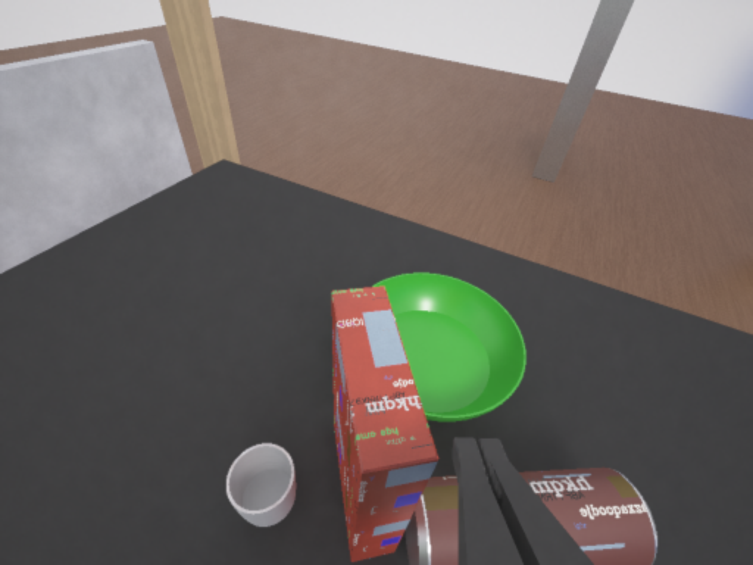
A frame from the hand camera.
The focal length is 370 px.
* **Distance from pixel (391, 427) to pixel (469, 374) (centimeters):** 20.5
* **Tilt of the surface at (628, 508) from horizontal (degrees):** 5
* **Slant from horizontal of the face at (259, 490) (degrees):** 0
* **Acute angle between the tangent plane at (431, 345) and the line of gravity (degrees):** 90
